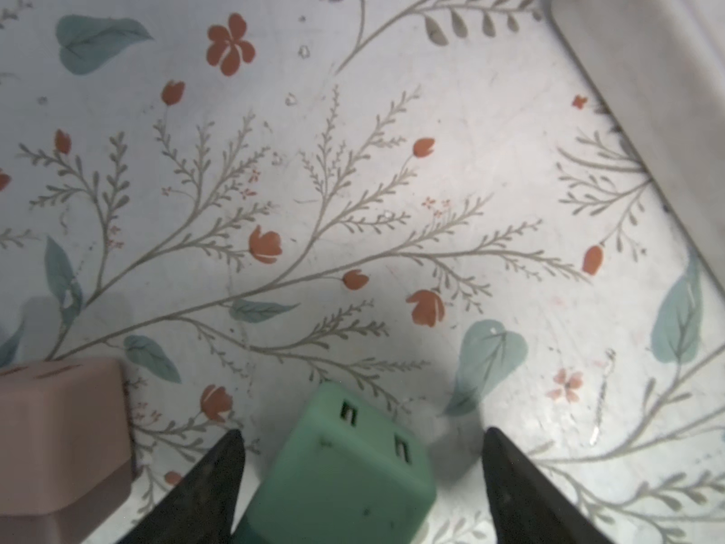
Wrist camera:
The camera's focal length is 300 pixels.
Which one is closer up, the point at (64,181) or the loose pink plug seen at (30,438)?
loose pink plug seen at (30,438)
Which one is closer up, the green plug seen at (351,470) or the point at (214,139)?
green plug seen at (351,470)
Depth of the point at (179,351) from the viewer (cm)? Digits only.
10.4
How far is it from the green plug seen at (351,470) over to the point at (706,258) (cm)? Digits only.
11.5
